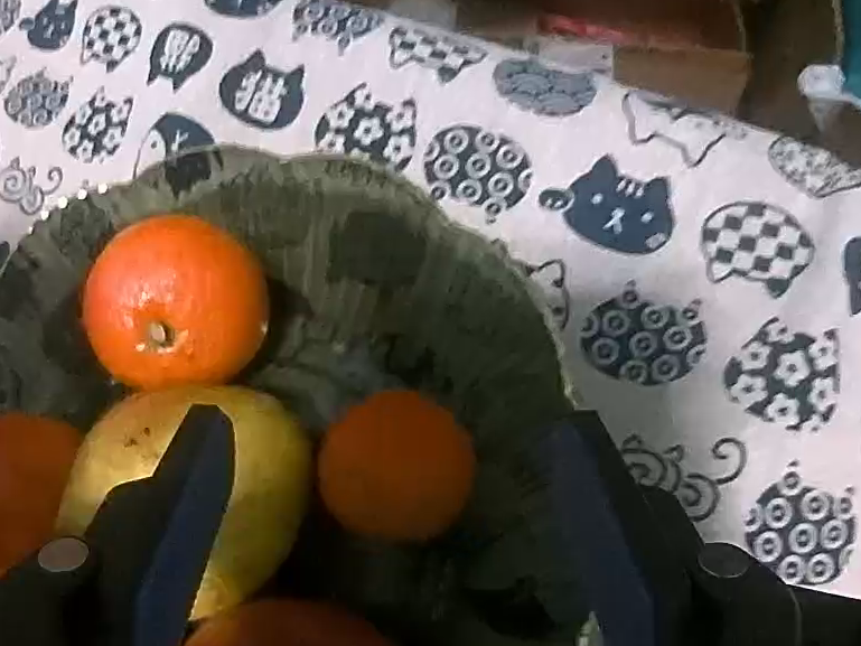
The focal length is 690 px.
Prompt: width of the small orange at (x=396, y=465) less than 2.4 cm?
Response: no

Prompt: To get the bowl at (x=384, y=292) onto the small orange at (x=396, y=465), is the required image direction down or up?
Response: down

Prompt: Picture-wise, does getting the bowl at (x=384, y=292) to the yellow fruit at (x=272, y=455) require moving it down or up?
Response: down

